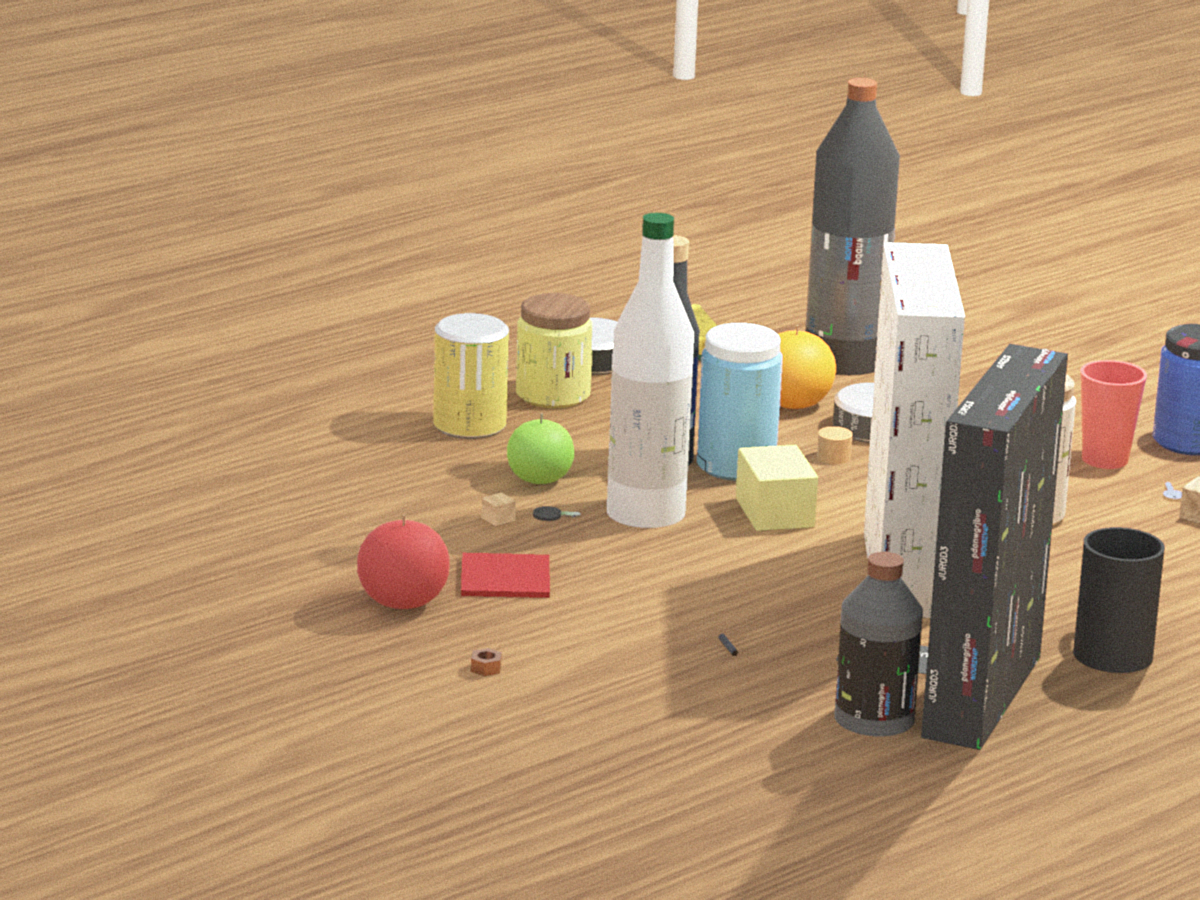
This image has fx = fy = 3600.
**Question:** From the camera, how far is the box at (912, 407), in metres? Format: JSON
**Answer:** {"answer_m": 3.20}

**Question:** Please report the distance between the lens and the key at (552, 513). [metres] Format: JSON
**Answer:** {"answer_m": 3.46}

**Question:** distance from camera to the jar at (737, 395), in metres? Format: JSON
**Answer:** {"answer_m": 3.52}

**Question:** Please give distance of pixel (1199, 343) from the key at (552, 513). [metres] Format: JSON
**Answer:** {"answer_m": 0.69}

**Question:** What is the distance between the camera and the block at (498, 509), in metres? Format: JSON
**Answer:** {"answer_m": 3.43}

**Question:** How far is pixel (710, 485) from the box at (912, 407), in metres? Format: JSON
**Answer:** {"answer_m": 0.39}

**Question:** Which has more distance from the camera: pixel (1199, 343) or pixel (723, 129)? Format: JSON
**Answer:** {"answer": "pixel (723, 129)"}

